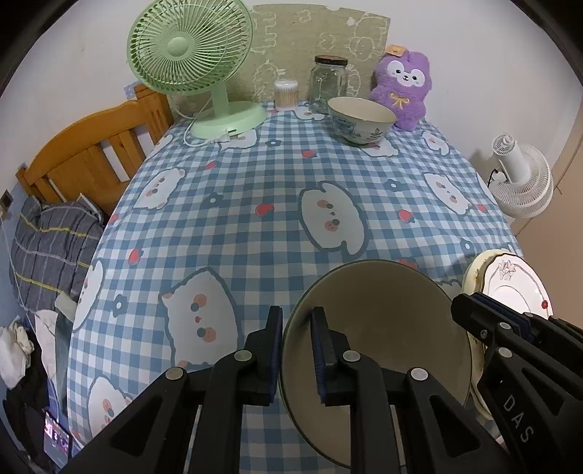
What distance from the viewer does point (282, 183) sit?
0.30 metres

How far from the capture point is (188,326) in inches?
7.66

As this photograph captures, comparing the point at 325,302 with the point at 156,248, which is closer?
the point at 325,302

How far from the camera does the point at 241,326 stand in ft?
0.65

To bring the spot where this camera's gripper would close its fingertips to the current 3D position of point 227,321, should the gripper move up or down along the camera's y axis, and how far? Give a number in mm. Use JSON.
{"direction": "down", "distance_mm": 28}

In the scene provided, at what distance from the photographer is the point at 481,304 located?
90 millimetres

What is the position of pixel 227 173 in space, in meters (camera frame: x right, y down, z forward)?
(-0.101, -0.124, 0.315)

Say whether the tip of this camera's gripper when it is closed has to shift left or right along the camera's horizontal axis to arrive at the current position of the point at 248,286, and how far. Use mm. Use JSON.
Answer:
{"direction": "left", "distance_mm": 45}

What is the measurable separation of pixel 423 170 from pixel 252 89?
440mm

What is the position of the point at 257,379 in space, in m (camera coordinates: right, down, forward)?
(-0.013, 0.044, 0.070)

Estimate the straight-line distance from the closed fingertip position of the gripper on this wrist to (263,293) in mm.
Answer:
89

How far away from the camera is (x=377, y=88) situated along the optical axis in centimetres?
38.6

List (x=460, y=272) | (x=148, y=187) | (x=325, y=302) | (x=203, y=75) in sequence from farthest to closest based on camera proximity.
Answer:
(x=148, y=187) > (x=203, y=75) > (x=460, y=272) > (x=325, y=302)

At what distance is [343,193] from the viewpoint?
0.29 metres

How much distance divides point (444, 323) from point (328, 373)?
0.342 feet

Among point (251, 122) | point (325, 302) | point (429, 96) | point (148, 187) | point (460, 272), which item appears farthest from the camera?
point (429, 96)

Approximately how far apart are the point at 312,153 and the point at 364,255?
0.20m

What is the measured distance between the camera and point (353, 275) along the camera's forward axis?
0.434ft

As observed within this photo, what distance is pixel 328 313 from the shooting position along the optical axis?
0.13 metres

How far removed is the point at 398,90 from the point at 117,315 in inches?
24.89

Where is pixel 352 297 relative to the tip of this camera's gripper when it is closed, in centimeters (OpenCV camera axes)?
(3.6, -0.8, 0.4)

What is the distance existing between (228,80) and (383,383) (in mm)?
617

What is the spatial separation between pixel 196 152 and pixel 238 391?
1.317ft

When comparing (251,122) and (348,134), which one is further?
(251,122)

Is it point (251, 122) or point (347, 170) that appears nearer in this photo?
point (347, 170)

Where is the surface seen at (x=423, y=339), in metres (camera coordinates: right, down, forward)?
(0.089, 0.058, 0.128)

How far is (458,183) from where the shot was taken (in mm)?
323
